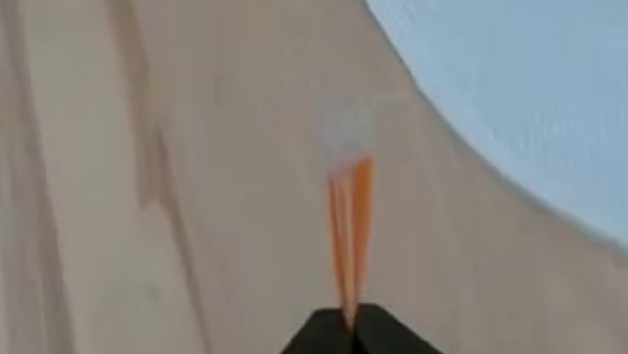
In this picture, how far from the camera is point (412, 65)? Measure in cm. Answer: 22.8 cm
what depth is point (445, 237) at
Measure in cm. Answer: 20.4 cm
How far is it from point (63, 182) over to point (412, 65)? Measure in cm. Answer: 12.6 cm
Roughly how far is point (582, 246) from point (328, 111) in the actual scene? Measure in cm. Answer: 8.5 cm
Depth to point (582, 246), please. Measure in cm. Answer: 19.3 cm
